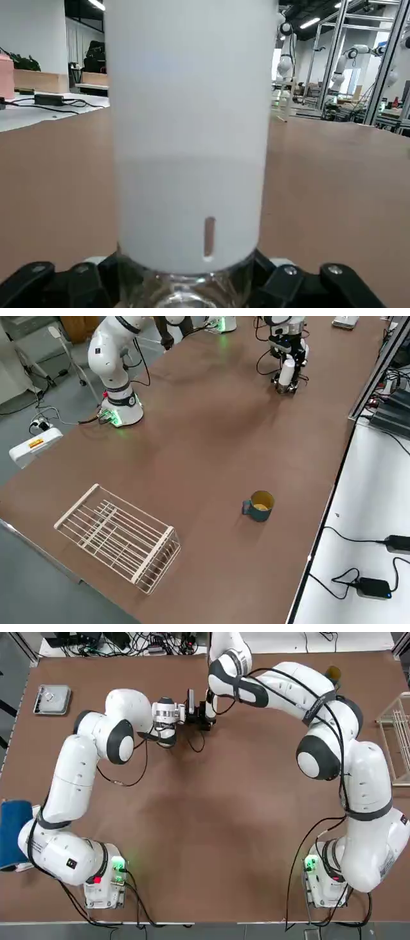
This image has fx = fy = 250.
**How far back from the lens is the white lid at pixel <192, 128> in millimeters?**
78 mm

**Tool frame: the white lid at pixel <192, 128>'s up/down offset from the tool axis in millimeters?**
up by 69 mm

